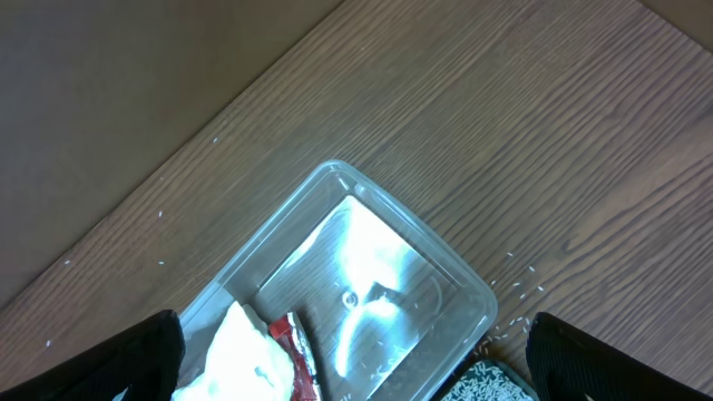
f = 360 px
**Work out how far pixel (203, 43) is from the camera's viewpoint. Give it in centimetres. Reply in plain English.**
Measured from the camera, pixel (203, 43) is 34.2cm away.

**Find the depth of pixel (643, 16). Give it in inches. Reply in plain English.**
From the viewpoint of this photo, pixel (643, 16) is 15.2in away.

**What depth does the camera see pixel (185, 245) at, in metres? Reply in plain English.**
The distance between the lens and pixel (185, 245) is 0.415m.

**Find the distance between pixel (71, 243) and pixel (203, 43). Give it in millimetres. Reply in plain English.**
Measured in 3D, the distance from pixel (71, 243) to pixel (203, 43) is 291mm.

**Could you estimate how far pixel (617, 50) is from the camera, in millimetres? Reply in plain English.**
Looking through the camera, pixel (617, 50) is about 384mm away.

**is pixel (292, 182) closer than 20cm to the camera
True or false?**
false

